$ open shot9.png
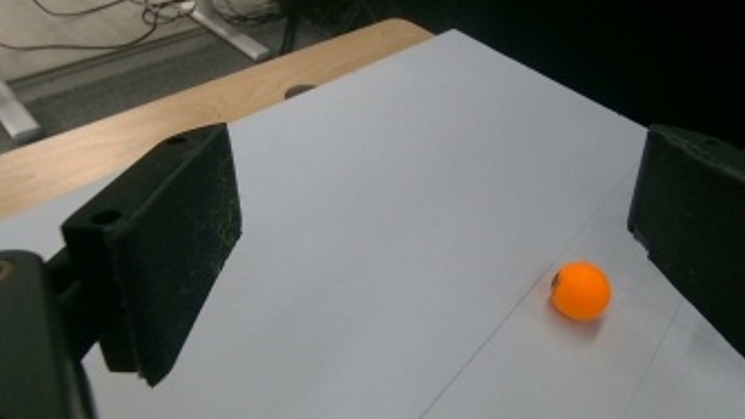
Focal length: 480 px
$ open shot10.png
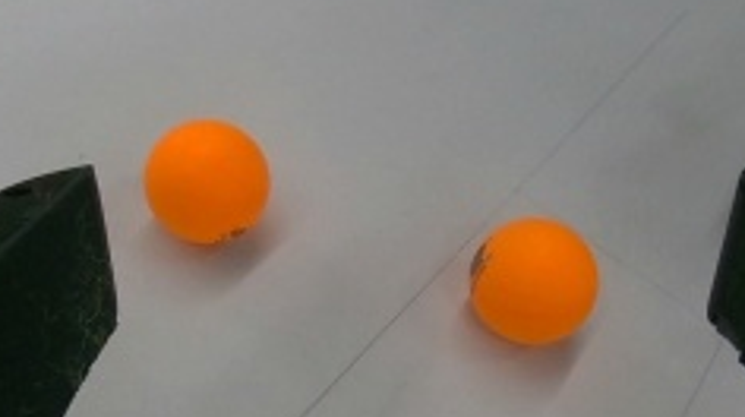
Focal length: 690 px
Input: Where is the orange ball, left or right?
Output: Left.
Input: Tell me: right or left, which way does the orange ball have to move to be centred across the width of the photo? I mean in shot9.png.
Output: Left.
